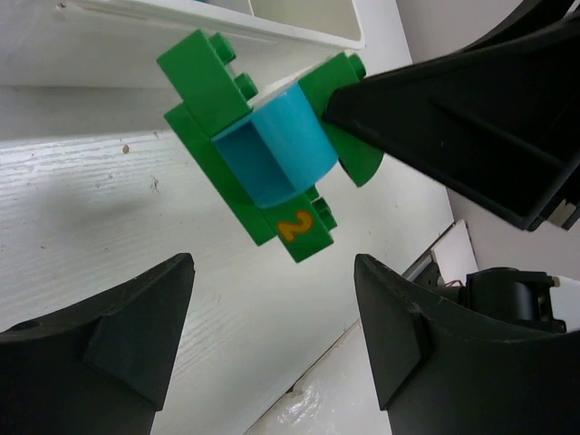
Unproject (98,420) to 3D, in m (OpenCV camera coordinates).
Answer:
(-0.043, 0.044, 0.078)

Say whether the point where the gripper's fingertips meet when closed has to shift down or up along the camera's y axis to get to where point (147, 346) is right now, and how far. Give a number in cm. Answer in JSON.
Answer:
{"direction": "down", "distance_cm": 2.0}

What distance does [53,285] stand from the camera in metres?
0.178

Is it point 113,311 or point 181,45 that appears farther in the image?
point 181,45

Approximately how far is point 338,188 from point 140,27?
26.5cm

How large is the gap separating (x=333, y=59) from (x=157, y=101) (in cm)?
15.3

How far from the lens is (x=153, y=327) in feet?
0.353

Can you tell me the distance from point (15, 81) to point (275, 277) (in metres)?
0.208

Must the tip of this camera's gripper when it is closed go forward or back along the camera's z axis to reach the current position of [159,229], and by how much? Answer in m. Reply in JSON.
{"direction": "forward", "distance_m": 0.075}

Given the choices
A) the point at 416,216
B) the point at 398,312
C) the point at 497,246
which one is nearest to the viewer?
the point at 398,312

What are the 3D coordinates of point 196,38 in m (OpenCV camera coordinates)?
(-0.033, -0.063, 0.121)

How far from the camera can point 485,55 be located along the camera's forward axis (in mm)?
119

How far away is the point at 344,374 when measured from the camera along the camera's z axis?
34.1 centimetres

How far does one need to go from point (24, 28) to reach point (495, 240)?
726 millimetres

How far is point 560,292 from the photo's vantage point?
1.178 feet

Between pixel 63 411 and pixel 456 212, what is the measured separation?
70.8 centimetres

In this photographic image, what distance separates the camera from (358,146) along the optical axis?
0.457ft

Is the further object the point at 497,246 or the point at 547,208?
the point at 497,246

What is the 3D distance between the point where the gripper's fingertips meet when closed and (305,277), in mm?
178

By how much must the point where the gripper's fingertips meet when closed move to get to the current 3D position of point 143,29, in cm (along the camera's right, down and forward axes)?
(-5.8, -9.9, 0.1)

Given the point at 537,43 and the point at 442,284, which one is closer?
the point at 537,43

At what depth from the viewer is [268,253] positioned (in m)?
0.293

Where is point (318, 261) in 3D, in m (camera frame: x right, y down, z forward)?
(0.025, 0.037, 0.340)

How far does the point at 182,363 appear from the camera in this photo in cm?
22.3

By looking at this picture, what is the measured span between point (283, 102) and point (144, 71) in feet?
0.395

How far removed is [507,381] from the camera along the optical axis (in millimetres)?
52

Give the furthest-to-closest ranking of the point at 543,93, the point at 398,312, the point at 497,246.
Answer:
the point at 497,246
the point at 543,93
the point at 398,312
